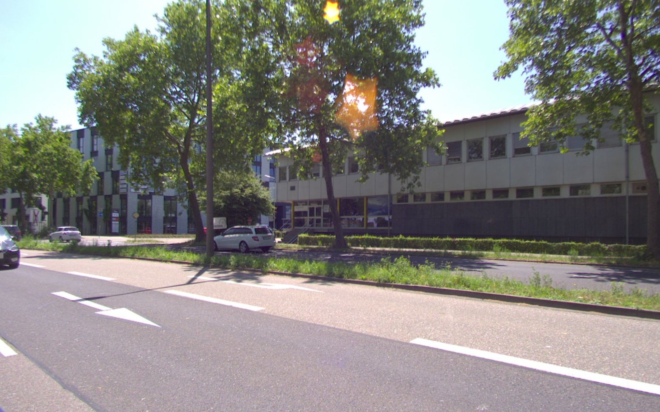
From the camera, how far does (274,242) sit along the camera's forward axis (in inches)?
827

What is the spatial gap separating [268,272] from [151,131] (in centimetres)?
1744

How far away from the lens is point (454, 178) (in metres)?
28.8

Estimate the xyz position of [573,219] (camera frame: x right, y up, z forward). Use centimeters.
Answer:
(1446, -80, 2432)

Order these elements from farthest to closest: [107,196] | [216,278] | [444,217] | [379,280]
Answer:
1. [107,196]
2. [444,217]
3. [216,278]
4. [379,280]

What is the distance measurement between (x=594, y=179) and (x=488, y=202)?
20.1 feet

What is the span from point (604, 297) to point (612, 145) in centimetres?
1978

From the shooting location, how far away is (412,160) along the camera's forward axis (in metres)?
20.5

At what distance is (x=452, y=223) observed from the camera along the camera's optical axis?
2921cm

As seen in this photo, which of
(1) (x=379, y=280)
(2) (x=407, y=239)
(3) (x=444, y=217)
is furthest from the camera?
(2) (x=407, y=239)

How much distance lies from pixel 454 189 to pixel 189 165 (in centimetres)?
2241

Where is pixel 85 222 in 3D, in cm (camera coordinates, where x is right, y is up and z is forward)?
(-4162, -273, 6726)

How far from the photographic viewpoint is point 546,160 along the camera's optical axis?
25.0 meters

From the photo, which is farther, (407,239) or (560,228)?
(407,239)

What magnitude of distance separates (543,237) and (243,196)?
2951 cm

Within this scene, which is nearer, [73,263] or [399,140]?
[73,263]

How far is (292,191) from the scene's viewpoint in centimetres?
3953

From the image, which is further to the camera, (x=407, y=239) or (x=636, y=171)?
(x=407, y=239)

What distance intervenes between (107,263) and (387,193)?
839 inches

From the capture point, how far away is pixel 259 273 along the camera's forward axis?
40.4ft

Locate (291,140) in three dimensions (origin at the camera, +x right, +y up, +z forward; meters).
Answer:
(-2.48, 4.08, 25.77)

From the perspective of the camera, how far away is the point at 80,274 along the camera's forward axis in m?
12.5

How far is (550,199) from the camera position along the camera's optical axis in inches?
993
